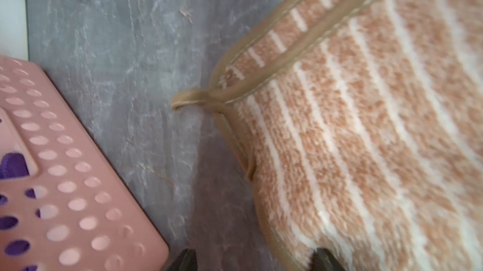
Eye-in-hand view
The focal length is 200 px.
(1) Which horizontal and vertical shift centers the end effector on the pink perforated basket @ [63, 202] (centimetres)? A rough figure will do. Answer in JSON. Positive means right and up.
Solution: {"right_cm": -12, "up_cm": 0}
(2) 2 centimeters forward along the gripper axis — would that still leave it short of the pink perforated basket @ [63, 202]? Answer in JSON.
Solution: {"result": true}
